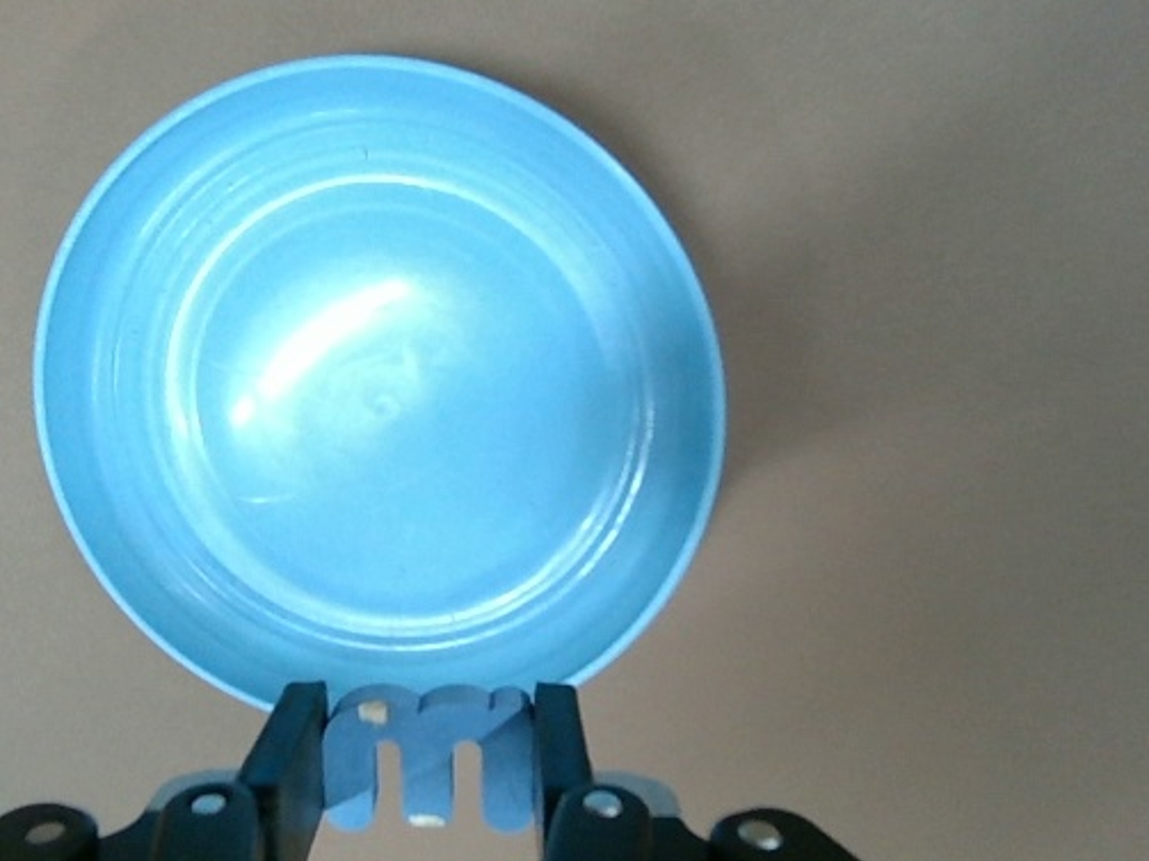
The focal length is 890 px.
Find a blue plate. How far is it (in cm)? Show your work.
Position in the image: (380, 387)
Edges: (38, 399), (717, 352)
Span in pixels = sqrt((717 - 38)**2 + (399 - 352)**2) = 681 px
Actual span ~ 19.7 cm
Depth = focal length * actual span / span in pixels = 890 * 19.7 / 681 = 25.7 cm
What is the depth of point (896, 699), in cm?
29.1
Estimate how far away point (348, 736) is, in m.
0.150
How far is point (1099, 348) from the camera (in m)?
0.256
